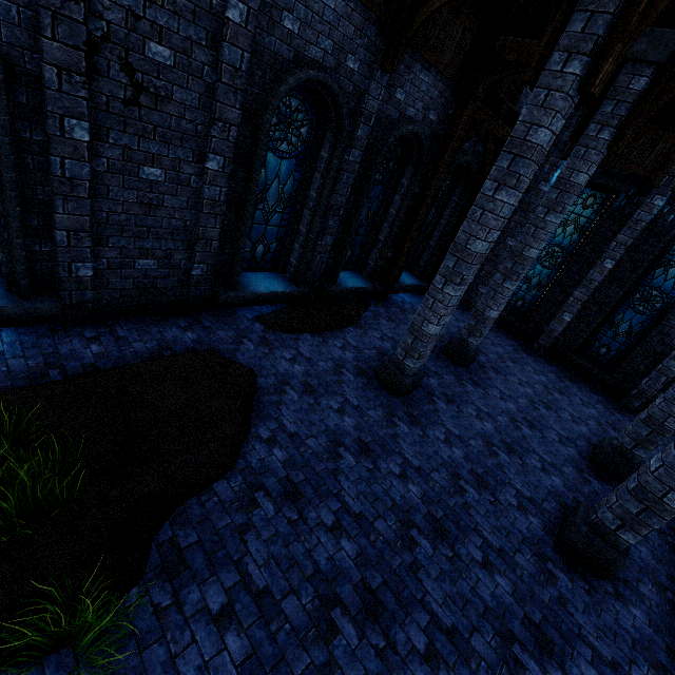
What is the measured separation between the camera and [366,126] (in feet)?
23.3

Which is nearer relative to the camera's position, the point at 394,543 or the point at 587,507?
the point at 394,543

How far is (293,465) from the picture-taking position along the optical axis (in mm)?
4746

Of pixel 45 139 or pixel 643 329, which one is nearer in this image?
pixel 45 139

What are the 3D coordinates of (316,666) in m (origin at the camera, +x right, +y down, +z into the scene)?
(-0.19, 2.98, 3.06)

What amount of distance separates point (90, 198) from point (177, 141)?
151 cm

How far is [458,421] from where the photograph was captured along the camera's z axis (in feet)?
22.9

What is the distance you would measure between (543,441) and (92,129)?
9723 mm

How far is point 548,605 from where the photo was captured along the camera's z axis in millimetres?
4301

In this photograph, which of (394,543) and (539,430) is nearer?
(394,543)

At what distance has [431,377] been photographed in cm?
814

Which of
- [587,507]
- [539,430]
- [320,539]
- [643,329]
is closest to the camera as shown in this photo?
[320,539]

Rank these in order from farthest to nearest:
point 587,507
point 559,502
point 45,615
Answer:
point 559,502 > point 587,507 > point 45,615

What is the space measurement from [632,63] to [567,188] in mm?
2128

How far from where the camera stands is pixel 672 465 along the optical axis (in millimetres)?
4246

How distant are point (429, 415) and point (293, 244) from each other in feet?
16.3

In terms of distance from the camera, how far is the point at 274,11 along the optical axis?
4953 millimetres

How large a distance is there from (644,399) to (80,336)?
1444 cm

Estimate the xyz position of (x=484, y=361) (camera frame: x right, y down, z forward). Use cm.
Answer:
(435, 70, 998)

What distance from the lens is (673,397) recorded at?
6.38 meters

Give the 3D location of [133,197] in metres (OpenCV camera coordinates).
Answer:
(-3.11, -2.13, 5.15)

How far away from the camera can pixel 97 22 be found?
3.90m

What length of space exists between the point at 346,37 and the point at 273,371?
601 centimetres
